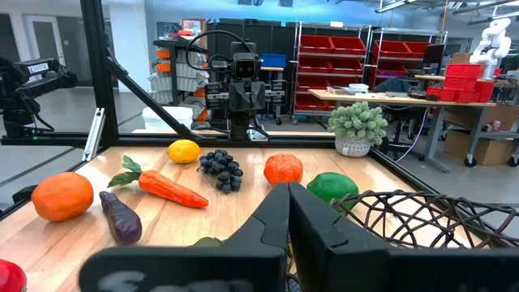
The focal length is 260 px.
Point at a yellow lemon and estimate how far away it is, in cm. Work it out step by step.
Location: (184, 149)
Opposite edges: (168, 151), (200, 151)
Size in pixels = 200 - 168 = 32 px
Physical size: about 7.4 cm
Distance from the camera = focal length * physical size / size in pixels = 260 * 7.4 / 32 = 60.1 cm
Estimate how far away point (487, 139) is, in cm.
295.3
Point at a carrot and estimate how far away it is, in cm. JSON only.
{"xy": [156, 183], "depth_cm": 46.3}
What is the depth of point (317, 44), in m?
4.296
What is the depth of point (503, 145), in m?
2.980
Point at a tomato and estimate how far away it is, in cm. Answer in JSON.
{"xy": [13, 279], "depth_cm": 24.4}
